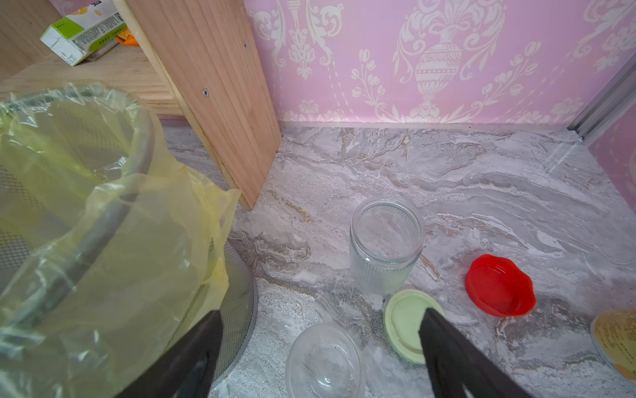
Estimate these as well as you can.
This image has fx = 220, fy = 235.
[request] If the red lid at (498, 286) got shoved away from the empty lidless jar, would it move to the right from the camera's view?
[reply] yes
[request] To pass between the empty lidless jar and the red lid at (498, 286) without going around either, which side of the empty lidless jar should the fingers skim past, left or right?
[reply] right
